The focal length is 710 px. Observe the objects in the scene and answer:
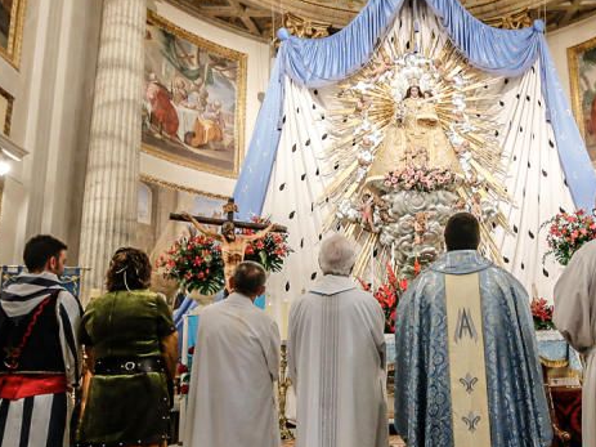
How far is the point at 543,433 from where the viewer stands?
2782 mm

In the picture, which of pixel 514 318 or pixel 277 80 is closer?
pixel 514 318

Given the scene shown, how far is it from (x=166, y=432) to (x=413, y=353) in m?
1.12

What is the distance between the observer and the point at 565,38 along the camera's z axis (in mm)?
10651

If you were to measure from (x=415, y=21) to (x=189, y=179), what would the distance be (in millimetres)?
3793

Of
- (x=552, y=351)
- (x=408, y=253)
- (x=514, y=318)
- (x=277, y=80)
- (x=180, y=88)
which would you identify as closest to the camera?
(x=514, y=318)

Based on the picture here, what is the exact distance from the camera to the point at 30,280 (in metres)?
3.19

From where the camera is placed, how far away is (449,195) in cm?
731

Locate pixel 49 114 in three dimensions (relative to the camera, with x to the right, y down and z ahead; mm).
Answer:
(-2686, -1214, 8290)

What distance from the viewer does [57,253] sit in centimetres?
329

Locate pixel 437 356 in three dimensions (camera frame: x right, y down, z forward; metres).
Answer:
(0.58, 0.55, 2.91)

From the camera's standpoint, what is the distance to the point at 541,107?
320 inches

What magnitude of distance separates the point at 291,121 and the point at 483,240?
2.59 m

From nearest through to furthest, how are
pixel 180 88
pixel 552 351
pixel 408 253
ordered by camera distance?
pixel 552 351, pixel 408 253, pixel 180 88

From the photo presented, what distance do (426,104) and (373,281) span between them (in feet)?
7.00

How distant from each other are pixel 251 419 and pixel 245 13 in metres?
8.78

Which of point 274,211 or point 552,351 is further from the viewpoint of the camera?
point 274,211

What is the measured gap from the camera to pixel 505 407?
2784 mm

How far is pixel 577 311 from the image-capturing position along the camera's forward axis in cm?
259

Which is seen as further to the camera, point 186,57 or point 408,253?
point 186,57

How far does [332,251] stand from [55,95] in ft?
20.2

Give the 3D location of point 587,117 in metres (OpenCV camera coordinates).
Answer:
(4.34, -1.58, 10.14)

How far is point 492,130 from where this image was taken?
8321 mm
